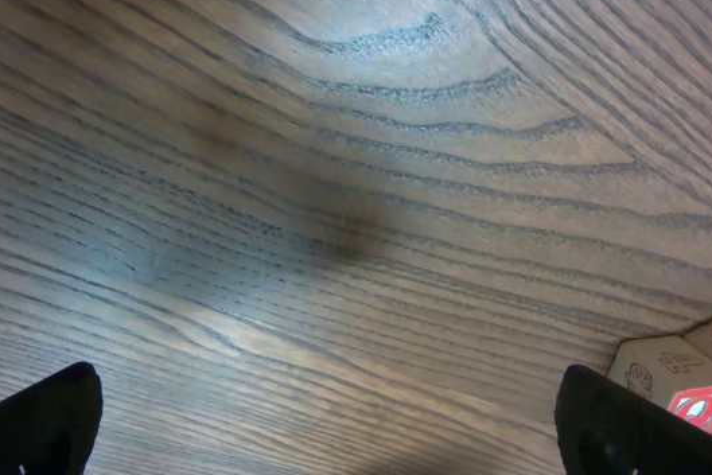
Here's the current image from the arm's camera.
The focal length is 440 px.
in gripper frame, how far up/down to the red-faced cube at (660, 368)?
The TCP, moving up or down in the gripper's own frame to center on the red-faced cube at (660, 368), needs to go 6.1 centimetres down.

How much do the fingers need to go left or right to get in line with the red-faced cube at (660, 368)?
For the red-faced cube at (660, 368): 14.6 centimetres to the right.

